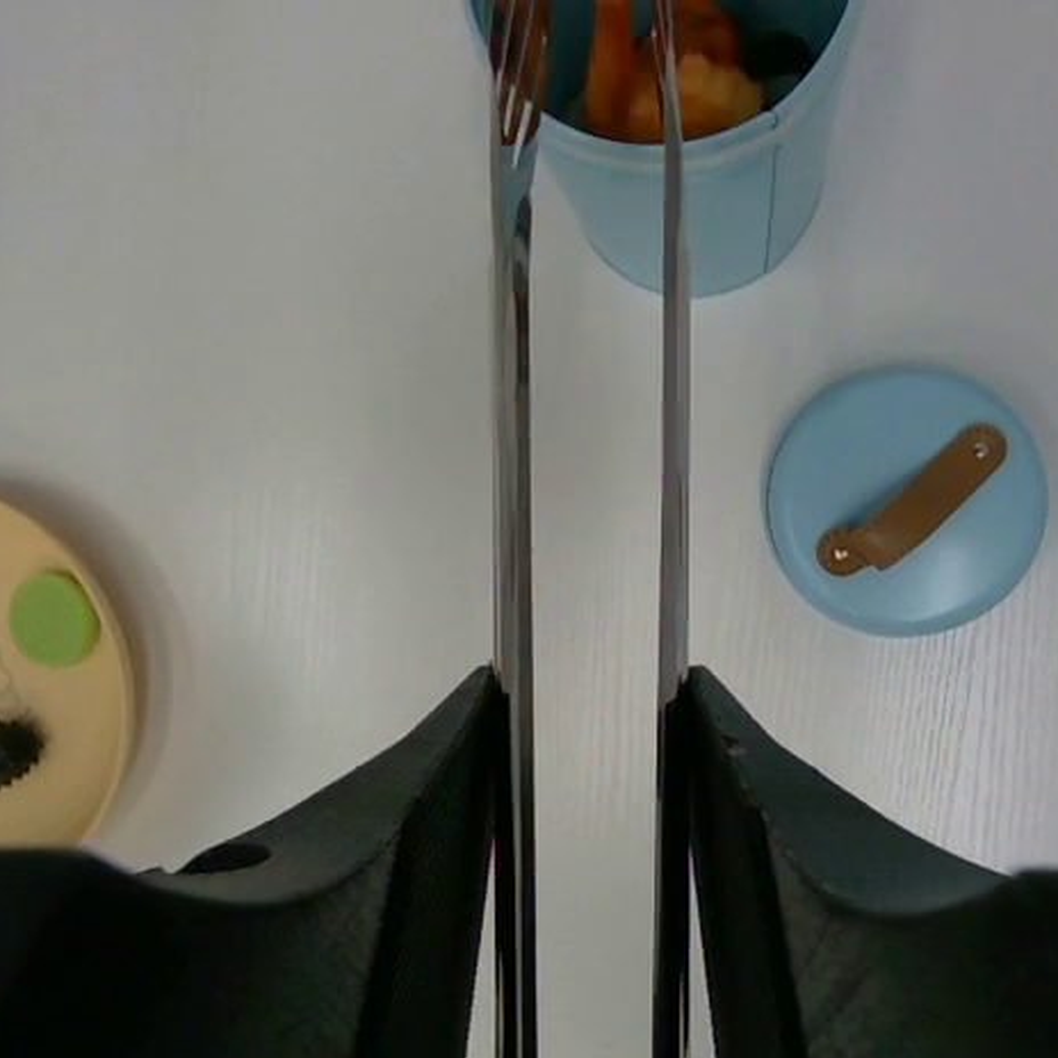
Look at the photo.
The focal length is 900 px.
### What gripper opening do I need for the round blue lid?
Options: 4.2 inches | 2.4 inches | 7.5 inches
4.2 inches

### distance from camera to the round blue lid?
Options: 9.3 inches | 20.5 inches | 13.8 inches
13.8 inches

